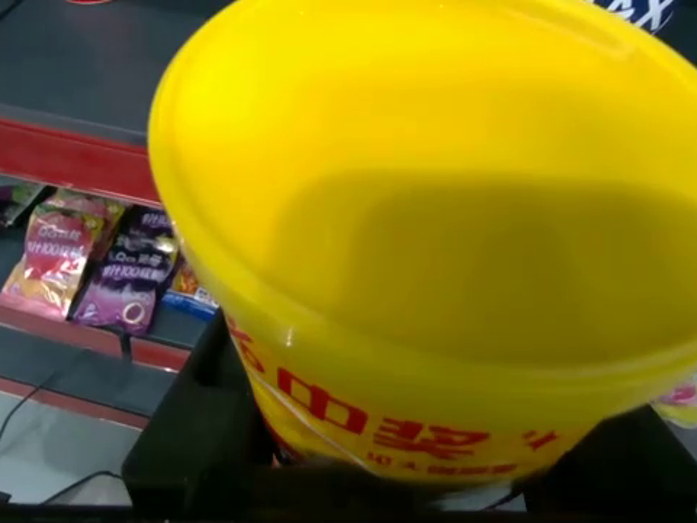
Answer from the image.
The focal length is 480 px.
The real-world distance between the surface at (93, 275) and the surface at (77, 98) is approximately 450 millimeters.
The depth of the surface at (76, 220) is 725 millimeters.
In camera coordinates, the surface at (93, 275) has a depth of 712 millimeters.
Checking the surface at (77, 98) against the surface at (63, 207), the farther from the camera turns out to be the surface at (63, 207).
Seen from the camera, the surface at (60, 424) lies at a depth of 1087 millimeters.
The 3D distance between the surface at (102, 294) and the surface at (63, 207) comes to 166 millimeters.
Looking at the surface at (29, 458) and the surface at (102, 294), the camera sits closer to the surface at (102, 294).
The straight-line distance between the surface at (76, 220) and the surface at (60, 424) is 620 millimeters.
